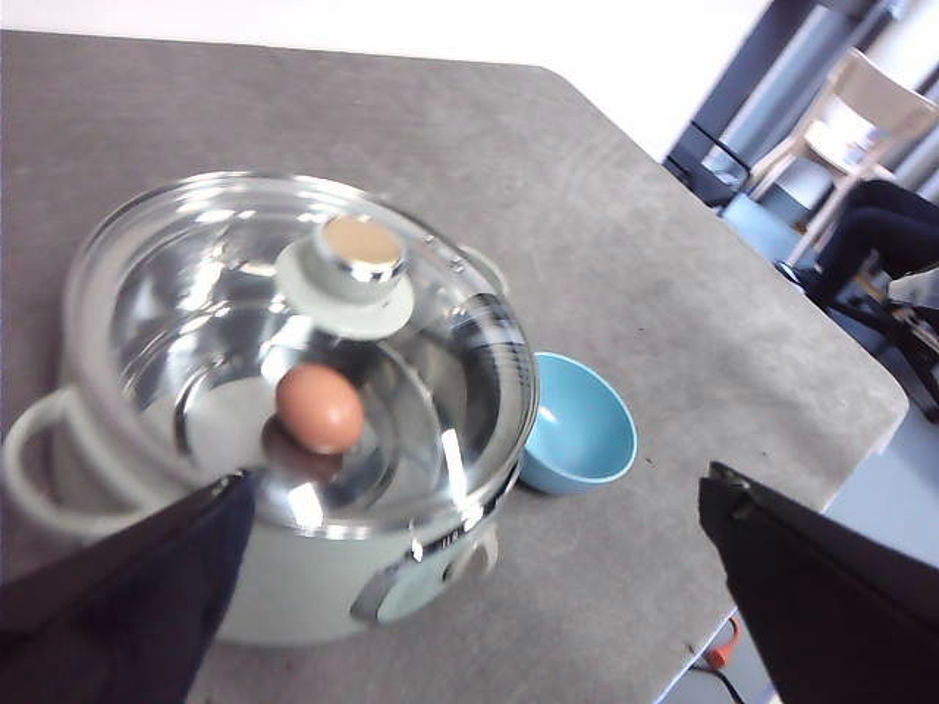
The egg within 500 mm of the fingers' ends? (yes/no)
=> Yes.
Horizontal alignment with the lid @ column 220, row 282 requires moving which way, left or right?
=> Left.
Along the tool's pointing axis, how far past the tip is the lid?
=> 270 mm.
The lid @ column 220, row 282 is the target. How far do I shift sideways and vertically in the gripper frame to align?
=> 153 mm left, 27 mm down.
